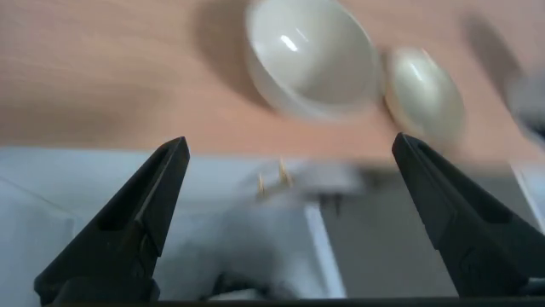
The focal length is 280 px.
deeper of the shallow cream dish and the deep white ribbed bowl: The shallow cream dish.
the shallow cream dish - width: 13.3 cm.
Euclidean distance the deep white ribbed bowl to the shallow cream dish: 17.4 cm.
